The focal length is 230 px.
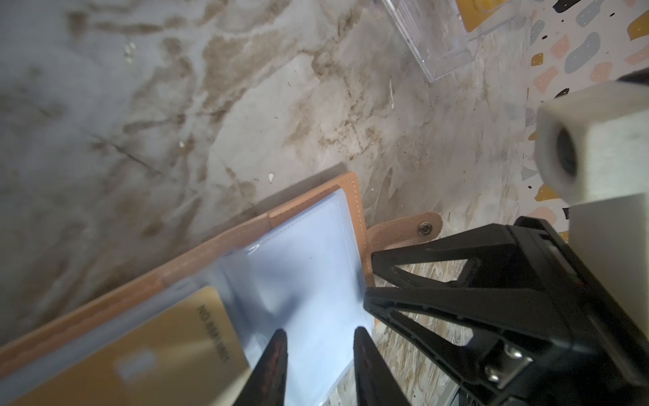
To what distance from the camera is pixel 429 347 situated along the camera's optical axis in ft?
0.397

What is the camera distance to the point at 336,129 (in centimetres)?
12.8

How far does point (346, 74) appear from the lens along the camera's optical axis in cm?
13.0

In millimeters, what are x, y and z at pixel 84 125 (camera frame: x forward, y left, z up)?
(65, 68, 23)

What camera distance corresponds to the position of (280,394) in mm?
79

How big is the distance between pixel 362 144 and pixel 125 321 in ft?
0.439

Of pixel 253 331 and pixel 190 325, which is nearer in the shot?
pixel 190 325

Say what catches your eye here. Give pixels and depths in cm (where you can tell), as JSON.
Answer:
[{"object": "clear tiered stand", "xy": [439, 42]}, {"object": "snap strap", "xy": [421, 228], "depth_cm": 15.2}, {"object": "pale bluish sleeves", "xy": [309, 267], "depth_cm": 11.2}]

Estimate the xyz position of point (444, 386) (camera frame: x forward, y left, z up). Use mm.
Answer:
(261, -143, -188)

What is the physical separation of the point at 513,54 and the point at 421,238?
15.79 inches

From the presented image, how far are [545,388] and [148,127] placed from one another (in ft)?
0.589

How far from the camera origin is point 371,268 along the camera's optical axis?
14.9 cm

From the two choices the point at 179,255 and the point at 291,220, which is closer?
the point at 179,255

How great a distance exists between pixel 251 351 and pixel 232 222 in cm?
5.3

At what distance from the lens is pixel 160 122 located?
7.7 cm

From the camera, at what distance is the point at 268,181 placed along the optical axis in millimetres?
103

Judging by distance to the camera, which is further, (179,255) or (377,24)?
(377,24)

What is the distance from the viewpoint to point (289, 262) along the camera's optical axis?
105mm
